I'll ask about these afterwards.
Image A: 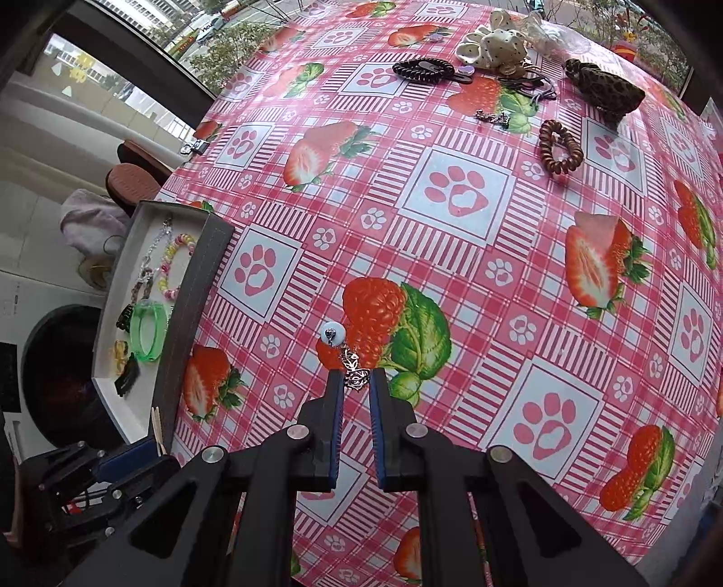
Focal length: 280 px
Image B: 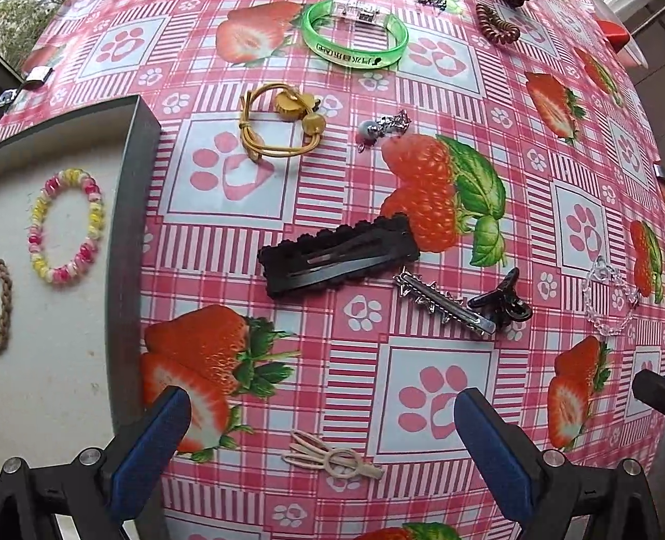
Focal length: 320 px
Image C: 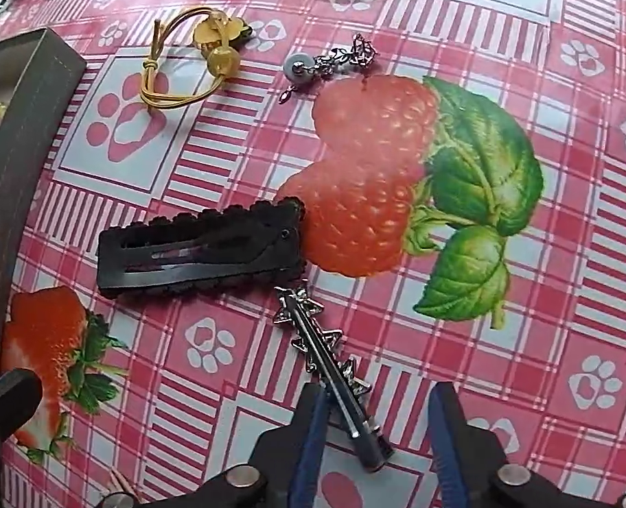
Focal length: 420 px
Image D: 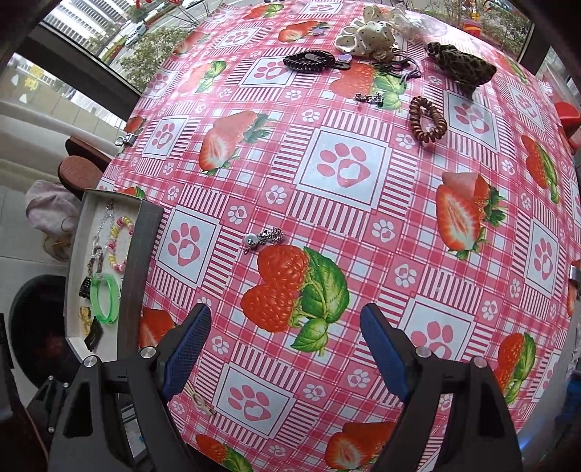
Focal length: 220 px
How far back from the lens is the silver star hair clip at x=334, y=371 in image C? 5.0 in
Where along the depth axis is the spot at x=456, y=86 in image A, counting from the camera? 7.8 in
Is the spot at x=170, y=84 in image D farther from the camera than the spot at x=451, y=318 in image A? yes
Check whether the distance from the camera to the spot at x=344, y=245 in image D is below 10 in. yes
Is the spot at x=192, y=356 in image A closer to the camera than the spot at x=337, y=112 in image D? no
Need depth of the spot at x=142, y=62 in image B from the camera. 6.9 in
